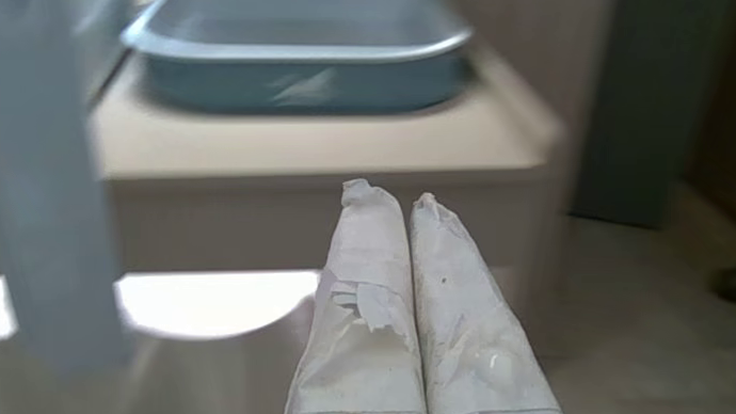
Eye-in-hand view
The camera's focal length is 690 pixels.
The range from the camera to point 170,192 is 22.4 in.
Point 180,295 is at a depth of 31.8 in.
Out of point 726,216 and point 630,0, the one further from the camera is point 726,216.
